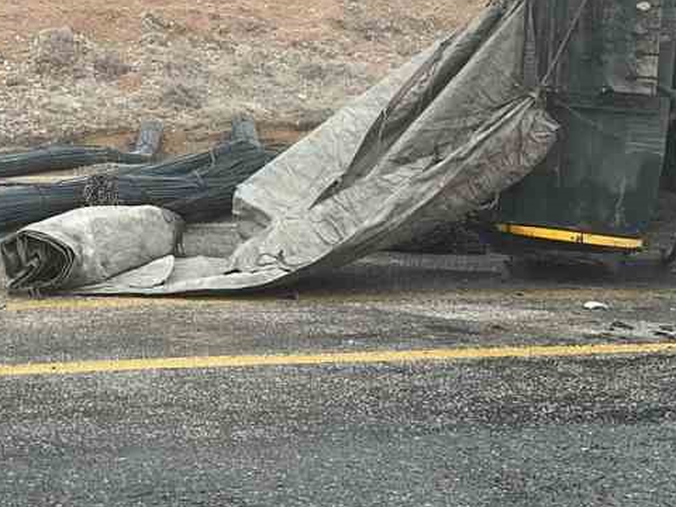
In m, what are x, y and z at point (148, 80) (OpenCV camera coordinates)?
(-2.16, -1.97, 16.74)

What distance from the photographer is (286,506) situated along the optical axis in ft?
15.2

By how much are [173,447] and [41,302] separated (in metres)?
2.32

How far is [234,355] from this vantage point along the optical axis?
6.29 metres

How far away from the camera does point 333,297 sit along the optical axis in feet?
25.1

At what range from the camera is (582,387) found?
6.15 metres

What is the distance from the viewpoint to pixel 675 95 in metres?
8.41

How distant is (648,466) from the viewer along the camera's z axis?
17.3 ft

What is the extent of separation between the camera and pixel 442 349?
6591 mm

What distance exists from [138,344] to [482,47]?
9.95 ft

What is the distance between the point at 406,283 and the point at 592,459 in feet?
9.58

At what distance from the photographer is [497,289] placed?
8119 mm

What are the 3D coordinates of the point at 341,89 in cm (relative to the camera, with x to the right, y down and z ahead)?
(3, -190, 1719)

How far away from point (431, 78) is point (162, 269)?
195 centimetres

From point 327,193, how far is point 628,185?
5.29 feet

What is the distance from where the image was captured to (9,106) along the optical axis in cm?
1553

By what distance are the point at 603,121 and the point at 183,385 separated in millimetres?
3526

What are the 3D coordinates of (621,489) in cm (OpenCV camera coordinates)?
(88, 74, 503)
